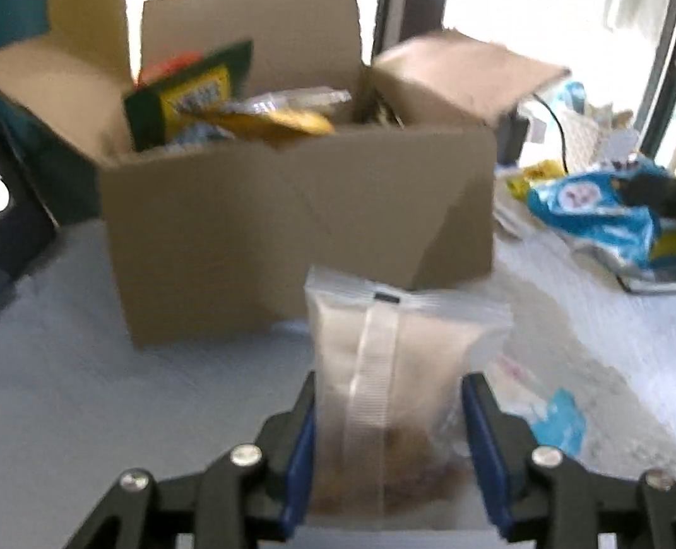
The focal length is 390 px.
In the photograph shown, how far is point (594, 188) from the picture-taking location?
6.38 inches

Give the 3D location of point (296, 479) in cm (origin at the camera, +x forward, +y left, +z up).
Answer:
(7.6, 1.0, -4.4)

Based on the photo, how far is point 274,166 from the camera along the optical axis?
204 millimetres

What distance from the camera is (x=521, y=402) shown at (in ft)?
0.622

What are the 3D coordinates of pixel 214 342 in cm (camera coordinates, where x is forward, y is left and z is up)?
(25.8, 8.7, -4.6)

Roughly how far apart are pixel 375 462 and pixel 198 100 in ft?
0.903

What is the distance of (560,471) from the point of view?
63 millimetres

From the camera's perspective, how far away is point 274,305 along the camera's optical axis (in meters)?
0.232

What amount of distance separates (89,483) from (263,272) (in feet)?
0.553

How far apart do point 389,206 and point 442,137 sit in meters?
0.059

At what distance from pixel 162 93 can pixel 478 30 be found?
7.264 ft

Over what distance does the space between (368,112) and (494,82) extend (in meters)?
0.168

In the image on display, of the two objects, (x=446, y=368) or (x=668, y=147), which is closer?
(x=446, y=368)

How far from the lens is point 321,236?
0.747 feet

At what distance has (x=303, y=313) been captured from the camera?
24.2 centimetres

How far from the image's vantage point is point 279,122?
192 mm

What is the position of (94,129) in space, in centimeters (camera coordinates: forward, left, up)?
(20.2, 16.0, 9.3)

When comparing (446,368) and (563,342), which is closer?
(446,368)

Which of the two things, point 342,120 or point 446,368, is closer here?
point 446,368

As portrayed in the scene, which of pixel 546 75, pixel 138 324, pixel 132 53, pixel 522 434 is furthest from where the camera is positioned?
pixel 132 53

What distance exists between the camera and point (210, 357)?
24.8cm

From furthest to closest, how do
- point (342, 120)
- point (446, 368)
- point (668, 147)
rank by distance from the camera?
1. point (668, 147)
2. point (342, 120)
3. point (446, 368)

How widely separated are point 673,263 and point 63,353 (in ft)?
1.237
